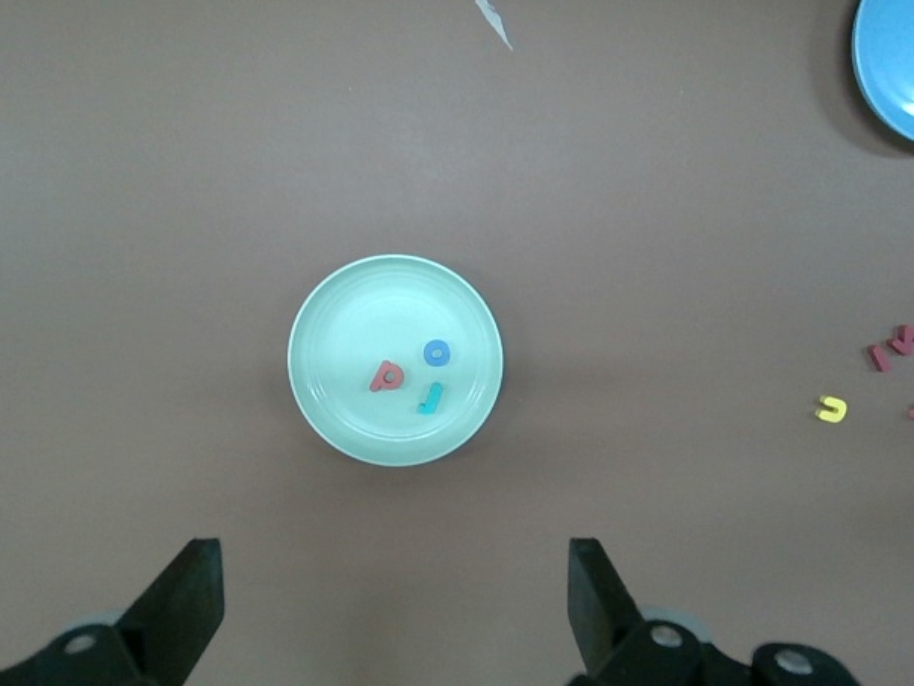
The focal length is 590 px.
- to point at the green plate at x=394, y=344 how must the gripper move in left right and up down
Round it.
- 3 cm left, then 1 cm up
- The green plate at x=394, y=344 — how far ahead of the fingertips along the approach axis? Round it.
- about 40 cm
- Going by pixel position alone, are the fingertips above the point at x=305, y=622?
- yes
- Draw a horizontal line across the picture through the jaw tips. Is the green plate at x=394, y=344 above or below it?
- above
